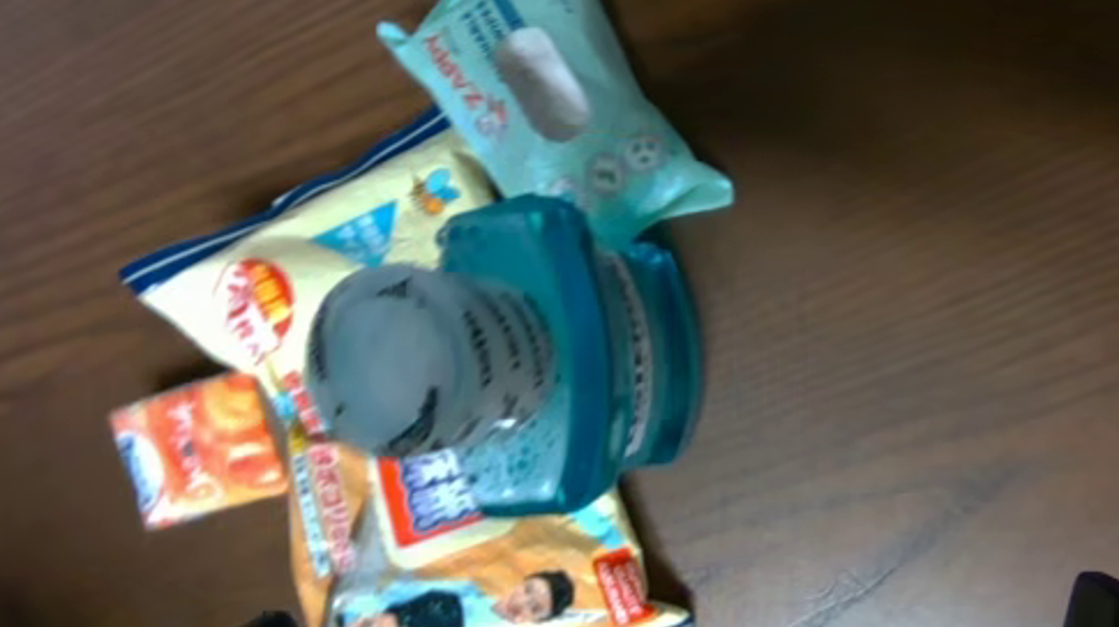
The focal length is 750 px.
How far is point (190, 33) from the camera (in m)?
0.330
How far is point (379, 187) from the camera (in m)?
0.275
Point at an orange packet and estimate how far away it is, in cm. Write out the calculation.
Pixel: (192, 436)
Opposite edges: (178, 387), (218, 510)
Size in the image = sqrt((218 - 178)^2 + (510 - 387)^2) = 129 px
Real size: about 5.2 cm
Depth = focal length * real size / size in the image = 750 * 5.2 / 129 = 30.2 cm
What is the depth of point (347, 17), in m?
0.313
